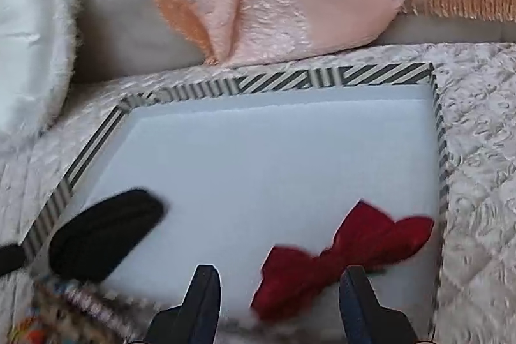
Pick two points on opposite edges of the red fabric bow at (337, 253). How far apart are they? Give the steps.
Actual size ≈ 10.3 cm
Opposite edges: (253, 296), (412, 215)
Apparent size = √((412 - 253)² + (296 - 215)²) = 178 px
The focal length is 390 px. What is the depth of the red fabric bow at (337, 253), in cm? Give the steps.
Distance from the camera = focal length × actual size / apparent size = 390 × 10.3 / 178 = 22.6 cm
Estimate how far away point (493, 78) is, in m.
0.317
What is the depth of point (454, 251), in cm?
22.2
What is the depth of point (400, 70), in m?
0.309
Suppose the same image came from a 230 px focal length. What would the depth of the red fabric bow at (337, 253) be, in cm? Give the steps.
Distance from the camera = focal length × actual size / apparent size = 230 × 10.3 / 178 = 13.3 cm
